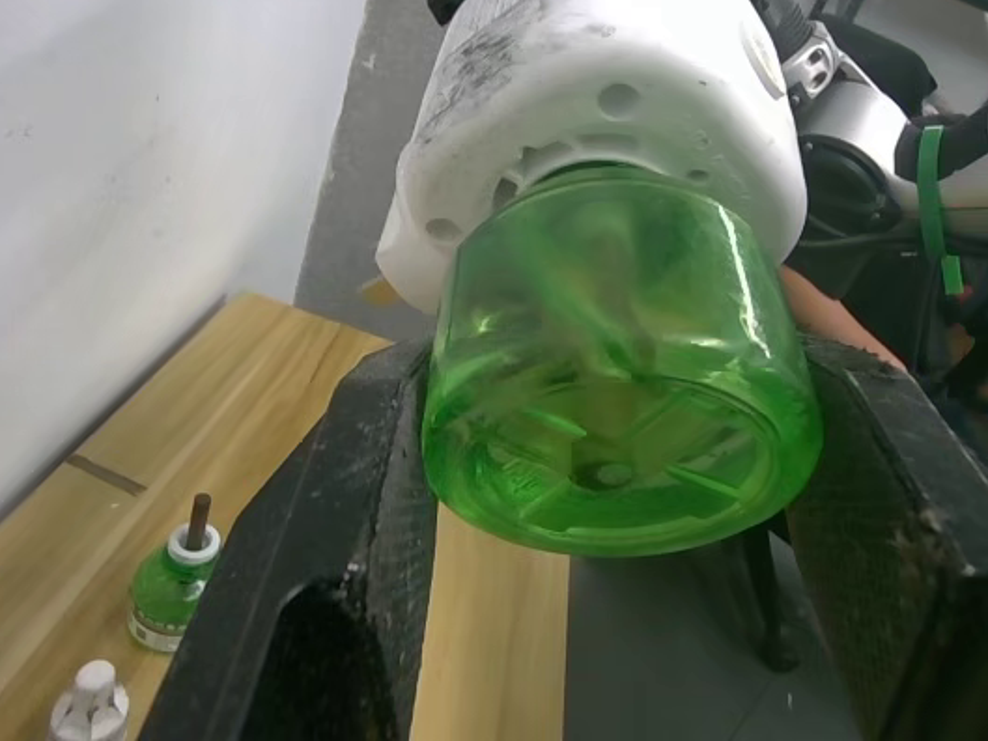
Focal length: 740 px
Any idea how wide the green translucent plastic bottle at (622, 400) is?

roughly 1.6 inches

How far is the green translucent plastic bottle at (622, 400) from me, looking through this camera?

roughly 2.9 inches

